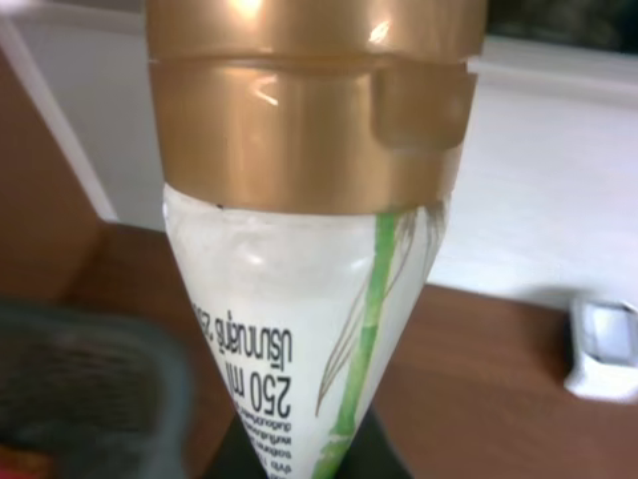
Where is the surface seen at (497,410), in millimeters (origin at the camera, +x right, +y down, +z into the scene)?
(251, 240, 606)

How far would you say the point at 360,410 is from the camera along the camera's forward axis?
0.073 m

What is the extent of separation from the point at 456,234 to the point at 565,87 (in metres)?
0.248

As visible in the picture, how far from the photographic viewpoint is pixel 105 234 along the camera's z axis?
2.500 ft

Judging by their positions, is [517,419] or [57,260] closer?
[517,419]

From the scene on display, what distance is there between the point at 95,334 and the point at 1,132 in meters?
0.370

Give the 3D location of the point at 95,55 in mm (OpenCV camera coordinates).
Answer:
(-279, -229, 527)

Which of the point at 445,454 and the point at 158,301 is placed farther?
the point at 158,301

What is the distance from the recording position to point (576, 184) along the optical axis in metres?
0.533

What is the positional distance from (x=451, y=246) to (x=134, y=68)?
50.1 centimetres

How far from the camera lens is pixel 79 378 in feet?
1.358

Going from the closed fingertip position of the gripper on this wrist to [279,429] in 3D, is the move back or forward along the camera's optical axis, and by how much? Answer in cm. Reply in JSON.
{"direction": "back", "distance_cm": 2.8}

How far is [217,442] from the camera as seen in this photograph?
55.6 cm

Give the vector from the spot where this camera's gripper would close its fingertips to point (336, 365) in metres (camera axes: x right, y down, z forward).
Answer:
(0.006, -0.014, -0.027)

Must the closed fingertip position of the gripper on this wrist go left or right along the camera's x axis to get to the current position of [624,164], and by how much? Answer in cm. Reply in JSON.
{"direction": "right", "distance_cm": 35.4}

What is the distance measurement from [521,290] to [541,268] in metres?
0.064

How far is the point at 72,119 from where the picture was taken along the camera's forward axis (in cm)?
61.3

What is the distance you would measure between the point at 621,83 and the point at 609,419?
1.498 ft

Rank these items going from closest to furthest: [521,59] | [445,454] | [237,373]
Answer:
[237,373]
[521,59]
[445,454]

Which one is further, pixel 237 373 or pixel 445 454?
pixel 445 454

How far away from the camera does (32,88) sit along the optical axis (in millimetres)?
572

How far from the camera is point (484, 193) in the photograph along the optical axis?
1.873ft

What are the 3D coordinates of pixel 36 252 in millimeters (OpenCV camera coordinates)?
(-426, 19, 637)

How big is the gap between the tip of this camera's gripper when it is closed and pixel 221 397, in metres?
0.548

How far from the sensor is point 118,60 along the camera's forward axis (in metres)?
0.528

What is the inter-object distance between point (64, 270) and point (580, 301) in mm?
799

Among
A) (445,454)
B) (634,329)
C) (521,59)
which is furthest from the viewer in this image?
(634,329)
